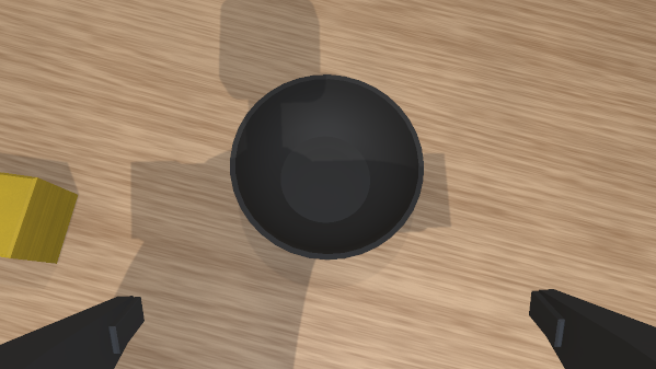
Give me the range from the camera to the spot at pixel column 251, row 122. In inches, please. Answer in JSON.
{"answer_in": 9.3}

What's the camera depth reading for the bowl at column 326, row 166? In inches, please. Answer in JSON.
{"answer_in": 10.4}

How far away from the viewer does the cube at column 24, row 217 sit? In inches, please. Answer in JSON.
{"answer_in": 8.4}

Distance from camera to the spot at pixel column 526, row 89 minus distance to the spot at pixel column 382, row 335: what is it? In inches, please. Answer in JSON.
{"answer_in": 1.8}

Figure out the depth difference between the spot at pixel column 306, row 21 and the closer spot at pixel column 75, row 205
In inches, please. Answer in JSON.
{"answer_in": 1.7}

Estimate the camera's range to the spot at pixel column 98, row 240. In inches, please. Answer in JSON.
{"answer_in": 9.9}

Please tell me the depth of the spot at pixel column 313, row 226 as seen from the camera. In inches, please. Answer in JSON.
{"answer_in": 9.9}

